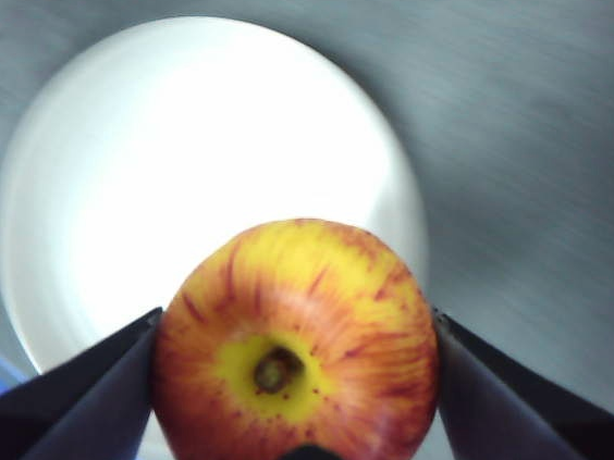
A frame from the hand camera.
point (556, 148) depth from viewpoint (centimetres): 22.8
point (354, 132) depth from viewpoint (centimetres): 23.8
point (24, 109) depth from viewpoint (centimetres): 27.5
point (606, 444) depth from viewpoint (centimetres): 6.8
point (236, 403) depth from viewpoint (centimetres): 10.4
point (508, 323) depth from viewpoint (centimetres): 22.7
